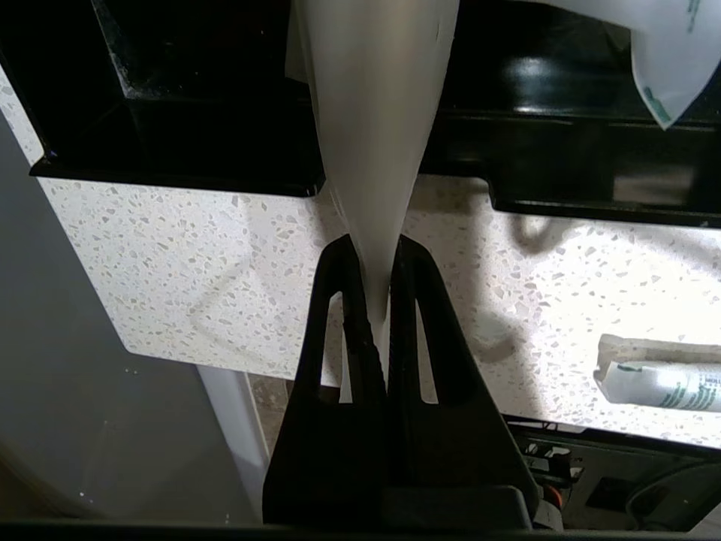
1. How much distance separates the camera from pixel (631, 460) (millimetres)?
It's roughly 401 mm from the lens.
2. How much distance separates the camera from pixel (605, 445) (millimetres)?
It's roughly 398 mm from the lens.
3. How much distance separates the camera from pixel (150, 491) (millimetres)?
It's roughly 1121 mm from the lens.
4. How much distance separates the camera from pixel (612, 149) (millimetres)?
It's roughly 129 mm from the lens.
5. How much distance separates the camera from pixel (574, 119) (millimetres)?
It's roughly 139 mm from the lens.
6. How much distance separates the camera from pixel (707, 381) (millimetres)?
It's roughly 200 mm from the lens.
